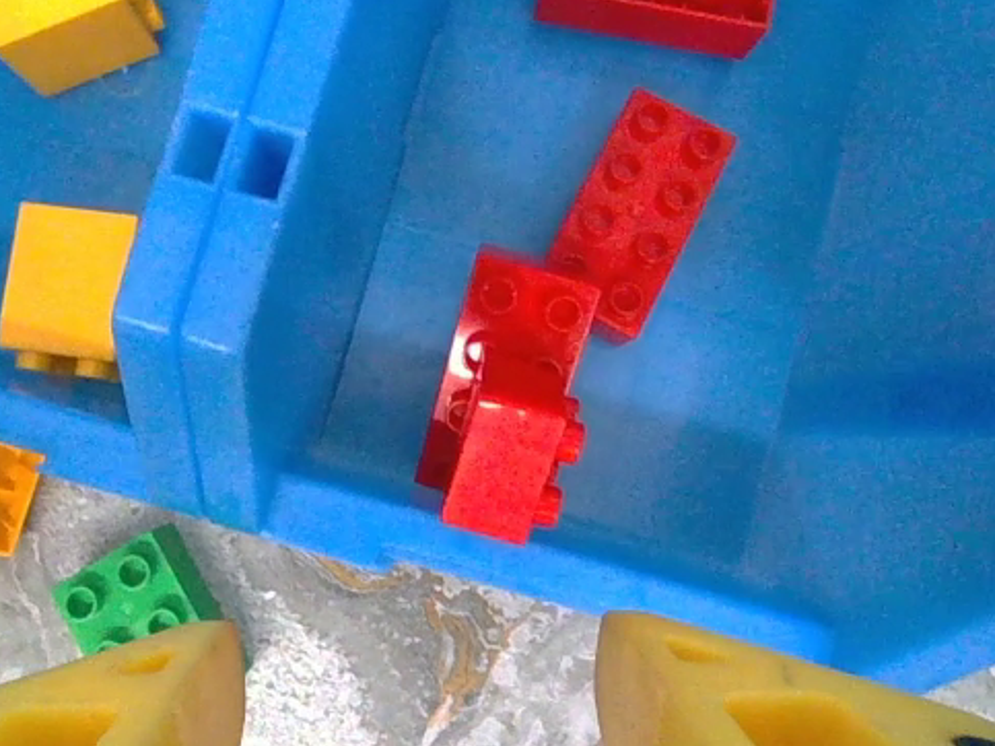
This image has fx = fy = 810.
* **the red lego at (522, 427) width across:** 2.4 cm
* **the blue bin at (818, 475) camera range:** 20.7 cm
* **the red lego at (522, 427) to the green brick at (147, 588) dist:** 11.5 cm
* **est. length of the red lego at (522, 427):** 4.1 cm
